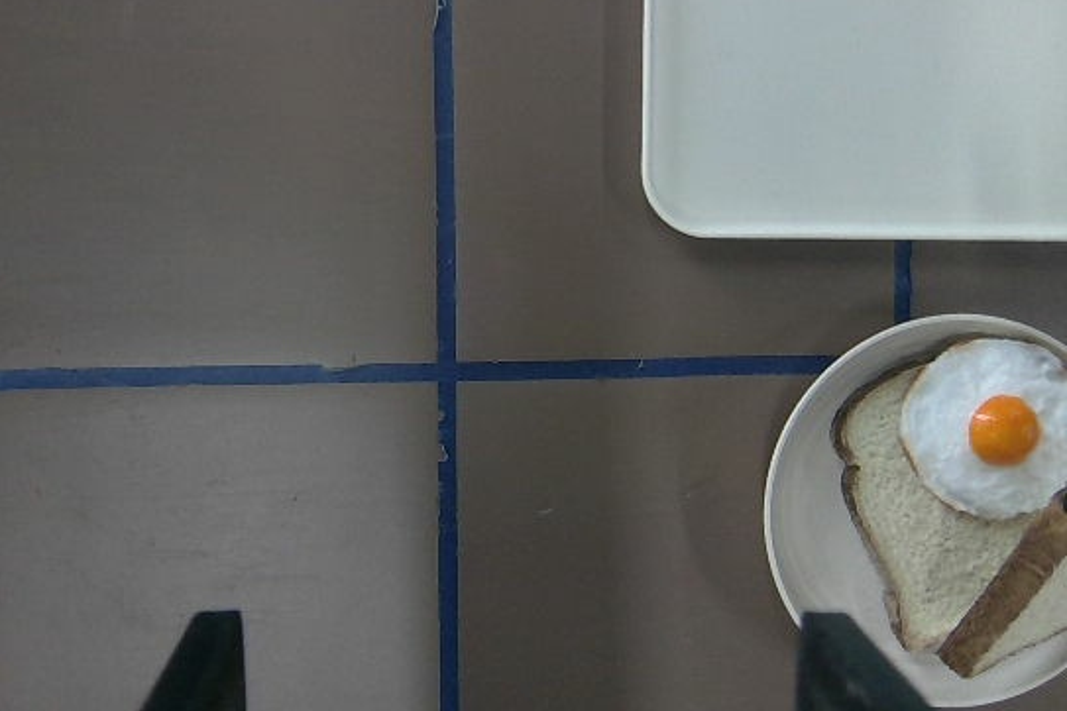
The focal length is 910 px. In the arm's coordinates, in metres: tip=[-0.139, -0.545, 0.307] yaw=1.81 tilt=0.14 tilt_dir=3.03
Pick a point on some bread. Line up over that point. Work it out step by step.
Bread: at (1016, 613)
Going straight down, the gripper lands at: (445, 430)
Error right in the picture ≈ 0.280 m
Error up in the picture ≈ -0.094 m
Picture right, in the arm's axes = (cos(yaw), sin(yaw)) = (cos(1.81), sin(1.81)) = (-0.237, 0.972)
Picture up, in the arm's axes = (-sin(yaw), cos(yaw)) = (-0.972, -0.237)
Move = error right × picture right + error up × picture up = 0.280 × (-0.237, 0.972) + (-0.094) × (-0.972, -0.237) = (0.025, 0.294) m
Target = tip + move = (-0.139, -0.545) + (0.025, 0.294) = (-0.114, -0.251) m
Length of the move = √(0.025² + 0.294²) = 0.295 m
Lined up before the move (within 0.02 m)? 0.295 ≥ 0.02, so no
